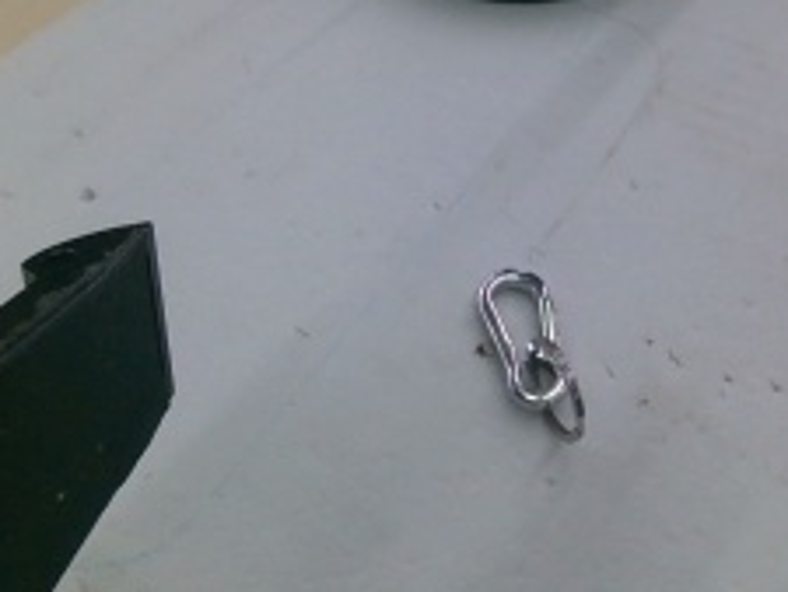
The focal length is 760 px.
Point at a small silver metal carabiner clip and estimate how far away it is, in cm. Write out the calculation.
Location: (541, 383)
Edges: (504, 270), (558, 433)
Apparent span = √((558 − 504)² + (433 − 270)²) = 172 px
True span ≈ 5.5 cm
Distance from the camera = focal length × true span / apparent span = 760 × 5.5 / 172 = 24.3 cm
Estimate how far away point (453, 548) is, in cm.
19.8
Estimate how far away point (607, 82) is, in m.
0.305
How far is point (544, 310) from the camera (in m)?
0.240
